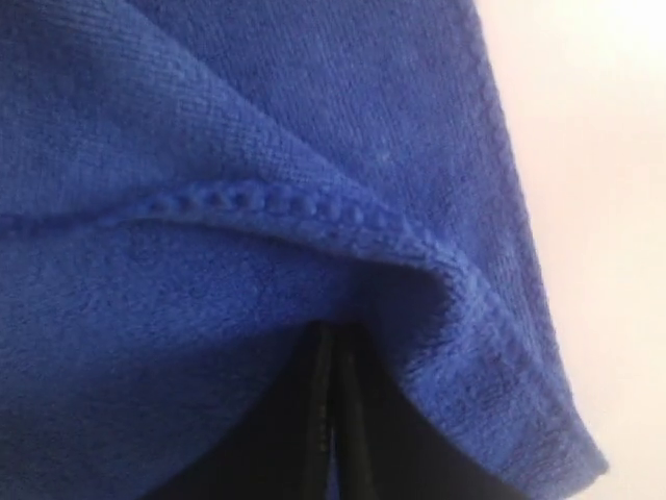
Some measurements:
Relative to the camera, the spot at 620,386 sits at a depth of 14.4 cm.
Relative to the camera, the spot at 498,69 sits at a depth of 10.8 cm.
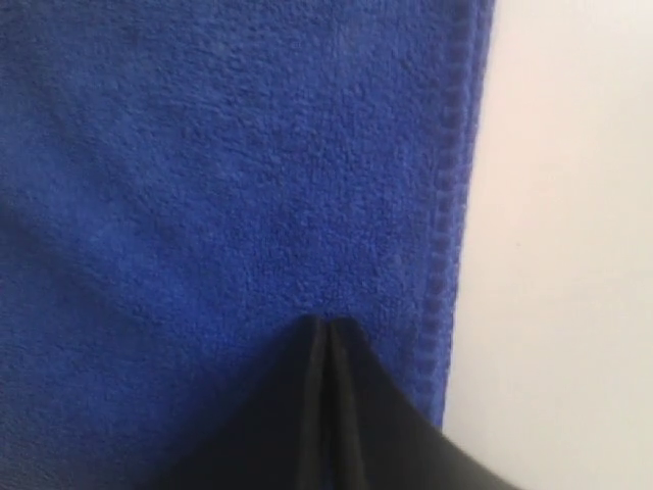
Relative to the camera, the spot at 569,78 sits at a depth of 12.0 cm.
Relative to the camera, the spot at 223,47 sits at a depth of 12.2 cm.
